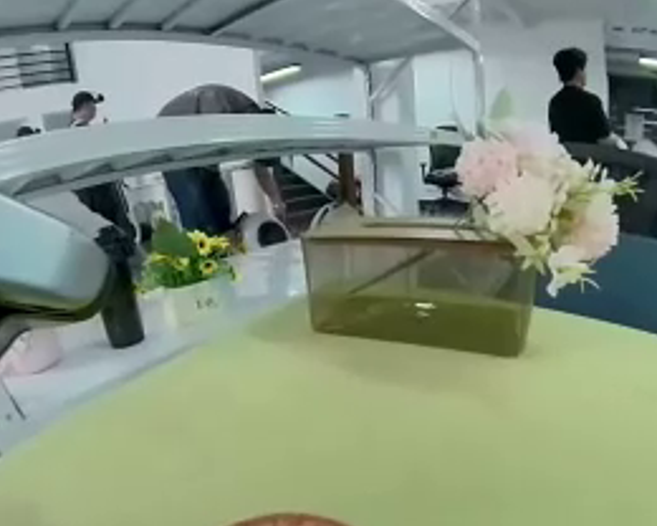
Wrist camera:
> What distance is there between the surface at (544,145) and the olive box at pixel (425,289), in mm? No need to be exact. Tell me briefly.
Straight line: 150 mm.
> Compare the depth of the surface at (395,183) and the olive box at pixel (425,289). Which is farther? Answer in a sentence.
My answer is the surface at (395,183).
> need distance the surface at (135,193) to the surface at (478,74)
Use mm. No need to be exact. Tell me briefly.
Just about 4774 mm.
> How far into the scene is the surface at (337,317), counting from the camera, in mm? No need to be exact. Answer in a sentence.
The surface at (337,317) sits about 389 mm away.
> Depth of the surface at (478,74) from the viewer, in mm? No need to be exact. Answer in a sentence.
It's roughly 1798 mm from the lens.
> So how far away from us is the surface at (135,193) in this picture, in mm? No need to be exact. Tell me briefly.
Around 5215 mm.
